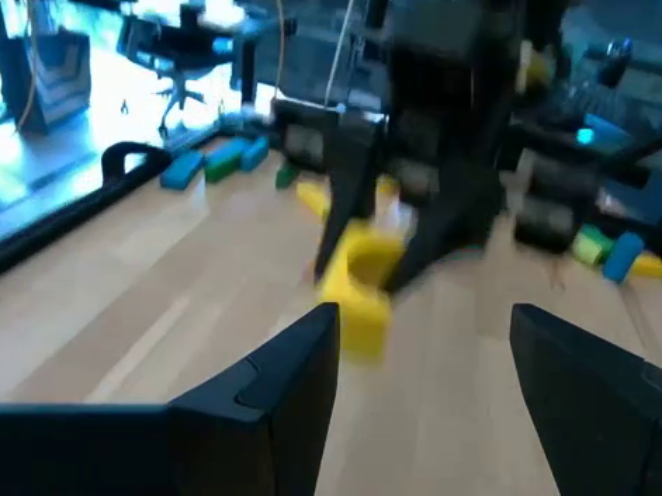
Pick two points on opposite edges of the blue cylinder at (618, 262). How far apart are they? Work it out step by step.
Actual size ≈ 6.5 cm
Edges: (608, 279), (636, 235)
Size in pixels = √((636 - 608)² + (279 - 235)²) = 52 px
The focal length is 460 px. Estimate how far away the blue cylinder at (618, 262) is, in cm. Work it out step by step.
Distance = focal length · actual size / size in pixels = 460 · 6.5 / 52 = 57.5 cm
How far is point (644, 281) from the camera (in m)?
0.605
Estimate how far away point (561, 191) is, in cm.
22.8
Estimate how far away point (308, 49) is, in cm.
311.7
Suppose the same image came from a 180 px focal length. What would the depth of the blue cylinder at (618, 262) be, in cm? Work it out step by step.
Distance = focal length · actual size / size in pixels = 180 · 6.5 / 52 = 22.5 cm
